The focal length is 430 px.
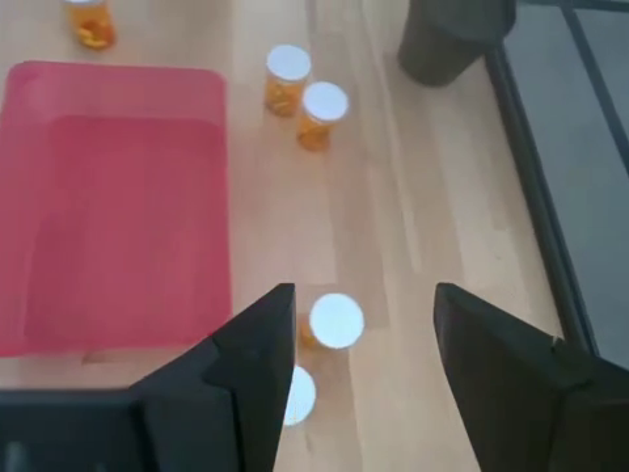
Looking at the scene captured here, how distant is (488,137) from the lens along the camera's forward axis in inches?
20.62

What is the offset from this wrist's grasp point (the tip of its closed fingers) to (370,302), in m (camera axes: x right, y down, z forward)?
(0.045, 0.048, 0.319)

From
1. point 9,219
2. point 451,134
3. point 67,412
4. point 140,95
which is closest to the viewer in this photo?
point 67,412

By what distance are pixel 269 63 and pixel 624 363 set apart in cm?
159.4

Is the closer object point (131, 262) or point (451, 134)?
point (131, 262)

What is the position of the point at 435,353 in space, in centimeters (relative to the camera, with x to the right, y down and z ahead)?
(12.1, 11.7, 42.4)

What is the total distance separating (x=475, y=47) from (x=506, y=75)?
0.116 meters

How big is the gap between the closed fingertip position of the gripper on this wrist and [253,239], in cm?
32.6

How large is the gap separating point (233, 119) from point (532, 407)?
44.7 centimetres

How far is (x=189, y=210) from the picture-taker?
42.4 centimetres

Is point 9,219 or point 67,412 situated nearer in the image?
point 67,412

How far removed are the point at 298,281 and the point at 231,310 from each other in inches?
2.76

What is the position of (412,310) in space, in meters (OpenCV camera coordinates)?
(0.100, 0.076, 0.434)

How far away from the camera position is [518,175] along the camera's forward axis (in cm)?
51.2

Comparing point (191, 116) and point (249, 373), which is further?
point (191, 116)

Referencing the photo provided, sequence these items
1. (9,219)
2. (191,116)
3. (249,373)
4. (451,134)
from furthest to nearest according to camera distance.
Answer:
1. (451,134)
2. (191,116)
3. (9,219)
4. (249,373)

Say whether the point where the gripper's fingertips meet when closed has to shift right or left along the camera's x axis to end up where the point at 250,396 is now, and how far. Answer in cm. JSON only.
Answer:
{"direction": "left", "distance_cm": 2.0}

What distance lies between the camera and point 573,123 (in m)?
1.717

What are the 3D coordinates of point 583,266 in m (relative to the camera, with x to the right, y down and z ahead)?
(0.967, 0.111, 1.508)

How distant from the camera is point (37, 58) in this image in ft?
1.466

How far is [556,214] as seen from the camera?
0.484m

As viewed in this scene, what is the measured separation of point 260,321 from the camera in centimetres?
7.9

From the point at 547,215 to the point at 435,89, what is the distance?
0.666ft

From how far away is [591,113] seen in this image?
1753mm

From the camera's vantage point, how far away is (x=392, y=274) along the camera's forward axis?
0.442 m

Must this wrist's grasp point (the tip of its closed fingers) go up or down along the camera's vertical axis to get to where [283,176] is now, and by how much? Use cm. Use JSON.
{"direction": "up", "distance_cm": 8.2}

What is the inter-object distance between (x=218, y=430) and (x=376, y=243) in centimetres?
40.9
